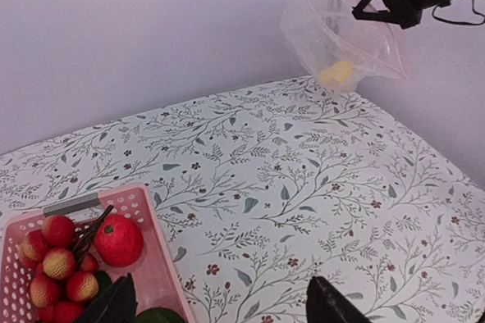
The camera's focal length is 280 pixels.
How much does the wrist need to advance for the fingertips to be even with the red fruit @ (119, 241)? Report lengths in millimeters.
Close to 165mm.
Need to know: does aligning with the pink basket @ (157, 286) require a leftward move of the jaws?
yes
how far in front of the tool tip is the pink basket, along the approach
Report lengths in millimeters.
148mm along the approach axis.
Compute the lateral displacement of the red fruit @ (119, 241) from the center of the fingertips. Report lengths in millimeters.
Close to 119mm to the left.
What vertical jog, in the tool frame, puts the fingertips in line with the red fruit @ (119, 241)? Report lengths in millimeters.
Move the gripper 140mm down.
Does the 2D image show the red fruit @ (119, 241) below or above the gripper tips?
In the 2D image, the red fruit @ (119, 241) is above the gripper tips.
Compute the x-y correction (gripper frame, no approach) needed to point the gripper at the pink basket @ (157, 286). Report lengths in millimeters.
Go 78mm to the left and 201mm down.
